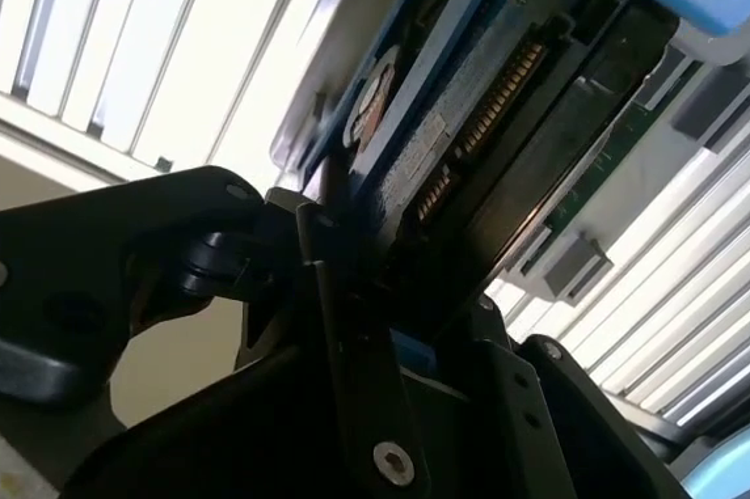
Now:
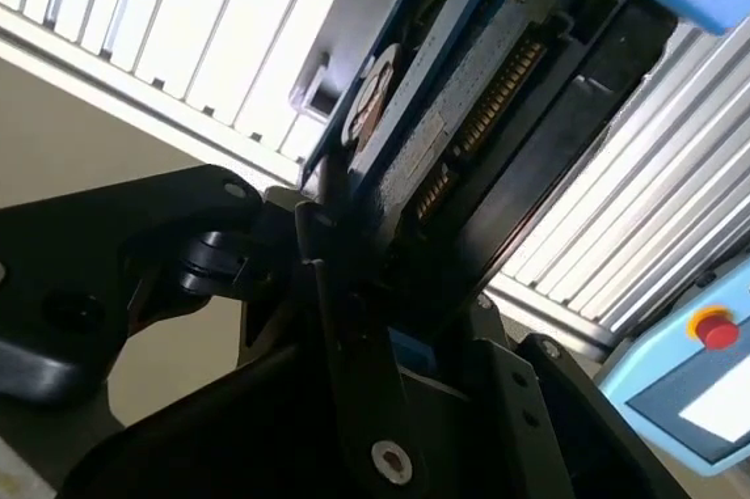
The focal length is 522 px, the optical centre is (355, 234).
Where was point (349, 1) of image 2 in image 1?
[351, 24]
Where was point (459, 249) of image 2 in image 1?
moved
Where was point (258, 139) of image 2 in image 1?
hidden
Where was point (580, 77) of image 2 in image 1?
moved
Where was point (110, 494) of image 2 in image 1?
on the gripper
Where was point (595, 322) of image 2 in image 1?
[659, 416]
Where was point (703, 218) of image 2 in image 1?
out of view
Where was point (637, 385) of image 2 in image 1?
out of view
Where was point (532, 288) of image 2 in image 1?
hidden
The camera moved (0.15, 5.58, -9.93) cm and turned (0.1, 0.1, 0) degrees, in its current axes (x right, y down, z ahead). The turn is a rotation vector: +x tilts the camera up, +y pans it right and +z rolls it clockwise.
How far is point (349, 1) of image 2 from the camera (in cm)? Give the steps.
In image 1: (351, 24)
Lens distortion: small
With the camera's turn undone = (351, 24) rotated by (-0.1, -0.1, 0) degrees = (350, 25)
Disparity in y = 25 - 1 = 24 px
Pixels from centre = 25 - 234 = -209 px
Depth = (focal length × move down - pixels from centre × move ahead) / disparity = (522 × 5.58 - (-209) × (-9.93)) / 24 = (2912.76 - 2075.37) / 24 = 837.39 / 24 = 34.9 cm
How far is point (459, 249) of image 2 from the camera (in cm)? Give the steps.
In image 1: it moved, so can't triangulate
Estimated depth ≈ 11.1 cm
